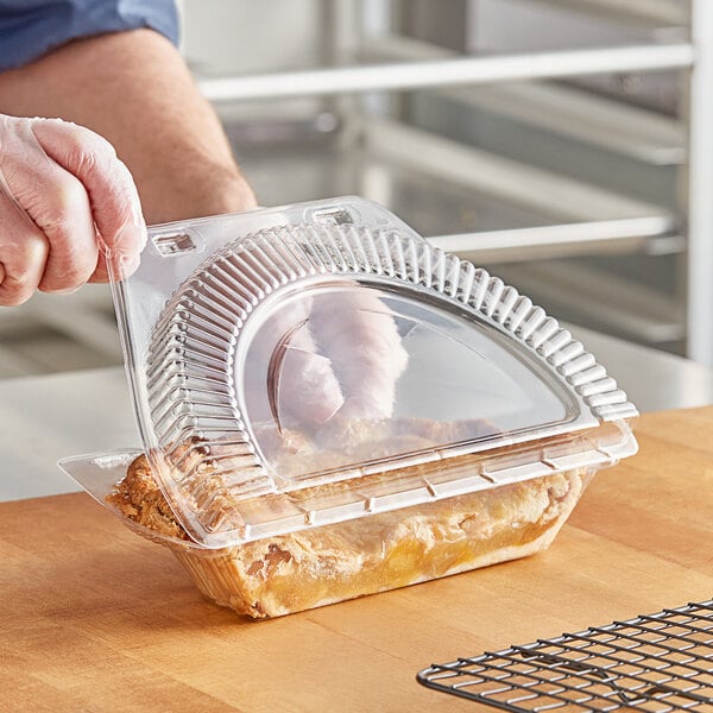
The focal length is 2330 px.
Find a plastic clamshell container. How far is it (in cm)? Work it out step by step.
Location: (347, 407)
Opposite edges: (128, 359), (628, 454)
Span in pixels = sqrt((628 - 128)^2 + (454 - 359)^2) = 509 px
Real span: about 22.0 cm
Depth = focal length * real span / span in pixels = 2330 * 22.0 / 509 = 100.7 cm
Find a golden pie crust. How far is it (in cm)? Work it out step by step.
Location: (360, 541)
Opposite edges: (139, 530), (567, 516)
Span in pixels = sqrt((567 - 139)^2 + (530 - 516)^2) = 428 px
Real span: about 18.5 cm
Depth = focal length * real span / span in pixels = 2330 * 18.5 / 428 = 100.7 cm
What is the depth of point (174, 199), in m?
1.427
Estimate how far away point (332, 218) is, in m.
1.094
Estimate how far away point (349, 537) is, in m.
1.002
